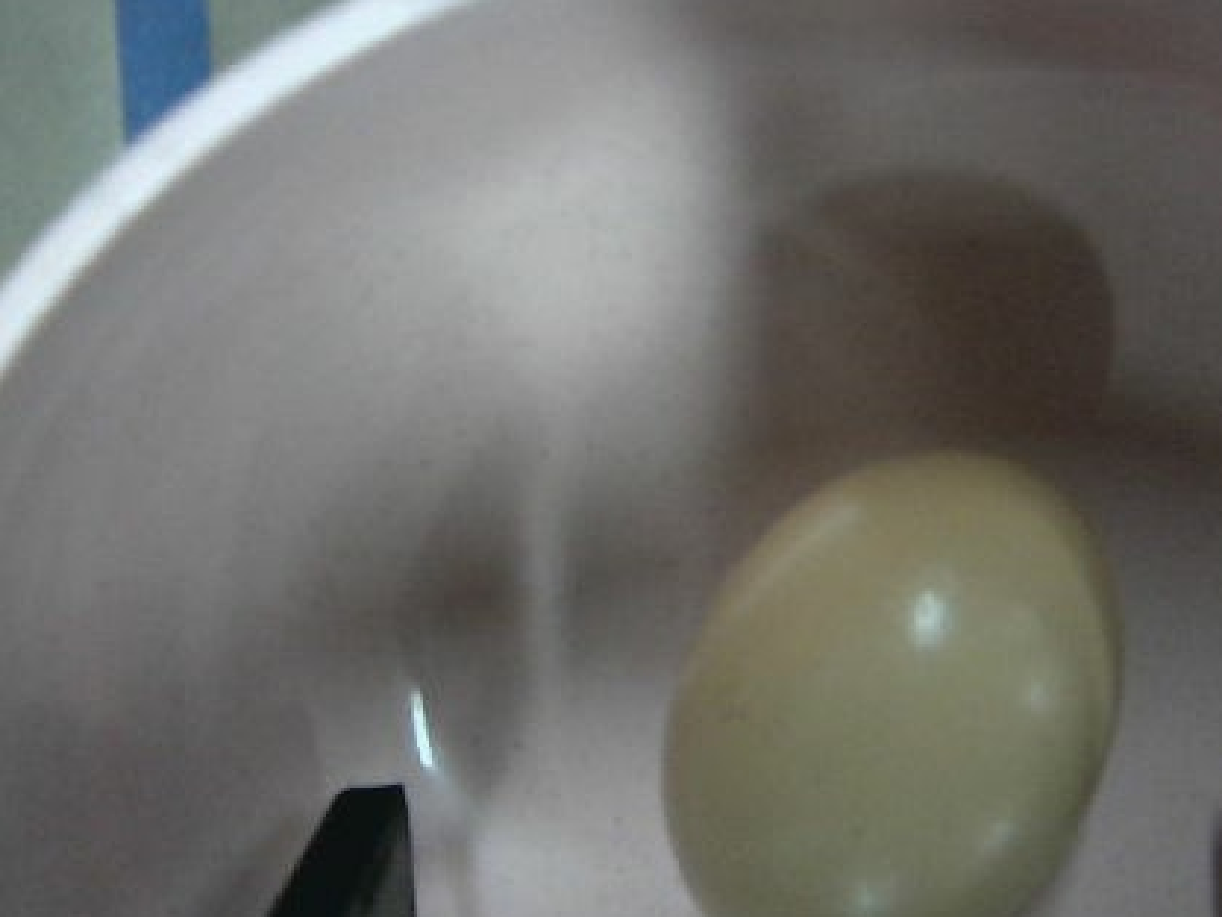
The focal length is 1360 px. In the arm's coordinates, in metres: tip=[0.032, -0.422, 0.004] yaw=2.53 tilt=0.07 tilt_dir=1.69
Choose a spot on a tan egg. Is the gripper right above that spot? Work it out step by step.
Tan egg: pixel (894, 706)
Spot straight below the gripper: (815, 817)
Gap right in the image ≈ 0.006 m
Gap up in the image ≈ 0.025 m
Image right, in the arm's axes = (cos(yaw), sin(yaw)) = (cos(2.53), sin(2.53)) = (-0.819, 0.574)
Image up, in the arm's axes = (-sin(yaw), cos(yaw)) = (-0.574, -0.819)
Move = gap right × image right + gap up × image up = 0.006 × (-0.819, 0.574) + 0.025 × (-0.574, -0.819) = (-0.019, -0.017) m
Target = tip + move = (0.032, -0.422) + (-0.019, -0.017) = (0.013, -0.439) m
Length of the move = √((-0.019)² + (-0.017)²) = 0.025 m
Lined up (within 0.02 m)? 0.025 ≥ 0.02, so no
